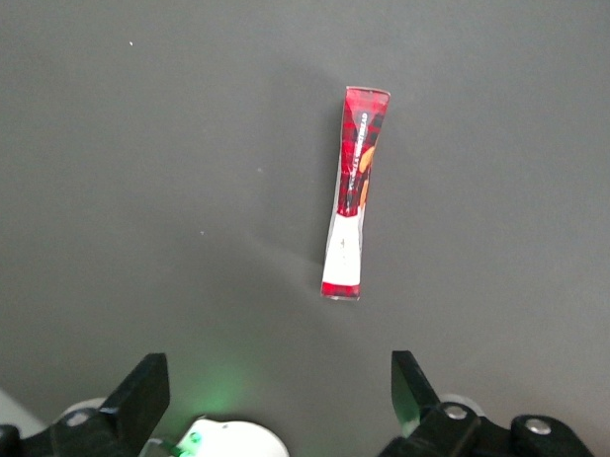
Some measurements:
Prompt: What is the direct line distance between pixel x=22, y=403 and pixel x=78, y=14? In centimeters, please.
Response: ~56.8 centimeters.

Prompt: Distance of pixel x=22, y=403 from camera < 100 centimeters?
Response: Yes.

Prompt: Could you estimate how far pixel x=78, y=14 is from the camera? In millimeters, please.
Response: ~455 millimeters.

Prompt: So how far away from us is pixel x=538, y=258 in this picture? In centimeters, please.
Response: ~48.2 centimeters.

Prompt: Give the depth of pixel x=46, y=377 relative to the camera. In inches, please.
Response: ~22.6 inches.

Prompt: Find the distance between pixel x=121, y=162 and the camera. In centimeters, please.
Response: ~49.2 centimeters.

